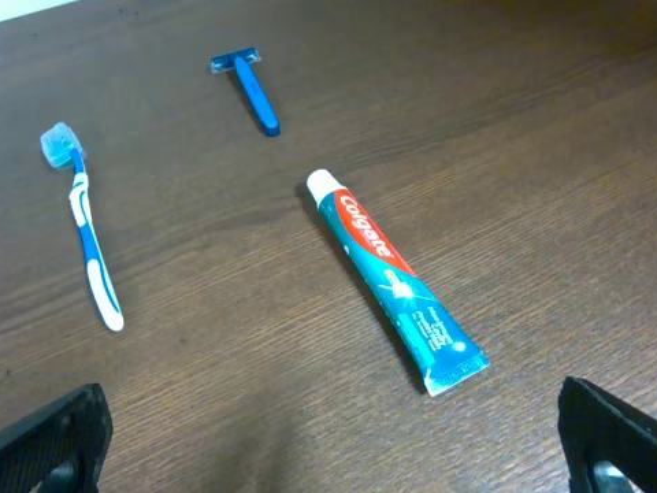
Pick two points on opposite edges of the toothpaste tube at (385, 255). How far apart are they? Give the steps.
Physical span ≈ 12.4 cm
Opposite edges: (343, 186), (461, 381)
Span in the image = √((461 − 343)² + (381 − 186)²) = 228 px
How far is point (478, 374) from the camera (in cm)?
21.2
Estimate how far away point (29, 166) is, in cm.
32.6
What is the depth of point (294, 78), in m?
0.374
